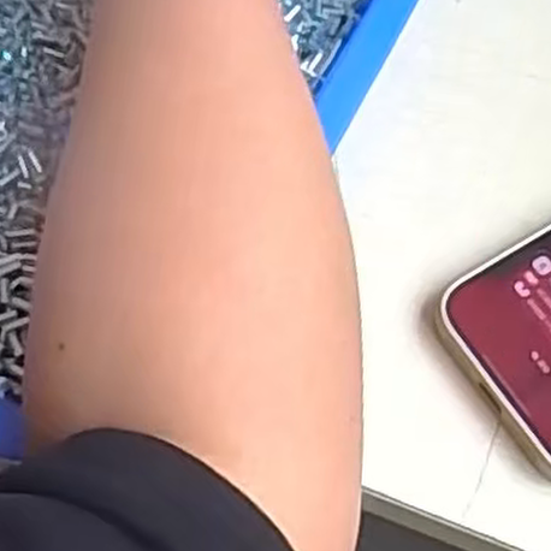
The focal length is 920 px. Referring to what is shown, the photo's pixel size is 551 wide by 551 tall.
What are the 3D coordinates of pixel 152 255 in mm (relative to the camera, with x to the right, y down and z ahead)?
(-29, -5, 223)

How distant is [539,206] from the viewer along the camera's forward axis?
0.33 meters

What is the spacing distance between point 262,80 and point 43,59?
0.13 metres

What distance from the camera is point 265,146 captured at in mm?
235

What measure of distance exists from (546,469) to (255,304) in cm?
13.1

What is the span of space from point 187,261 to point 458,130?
0.17 m

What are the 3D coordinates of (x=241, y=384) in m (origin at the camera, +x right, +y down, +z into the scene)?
(-0.007, 0.024, 0.205)

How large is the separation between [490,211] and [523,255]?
0.079 ft

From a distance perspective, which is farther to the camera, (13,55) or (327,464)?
(13,55)

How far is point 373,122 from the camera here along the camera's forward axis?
0.36 m

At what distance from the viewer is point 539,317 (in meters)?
0.31

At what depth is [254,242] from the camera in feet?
0.72

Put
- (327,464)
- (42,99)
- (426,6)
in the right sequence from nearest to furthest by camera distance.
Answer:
(327,464) < (42,99) < (426,6)

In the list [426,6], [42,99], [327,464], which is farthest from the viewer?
[426,6]

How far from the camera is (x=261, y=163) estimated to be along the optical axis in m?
0.23

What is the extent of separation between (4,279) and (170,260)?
0.12m

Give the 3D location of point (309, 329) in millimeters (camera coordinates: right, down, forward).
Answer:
(8, 13, 218)

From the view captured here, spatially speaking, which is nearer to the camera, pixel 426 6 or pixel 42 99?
pixel 42 99

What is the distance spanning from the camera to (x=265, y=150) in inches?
9.23

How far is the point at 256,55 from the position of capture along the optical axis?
24.9 centimetres

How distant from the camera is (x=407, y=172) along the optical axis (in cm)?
34.5

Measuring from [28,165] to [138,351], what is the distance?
146 millimetres
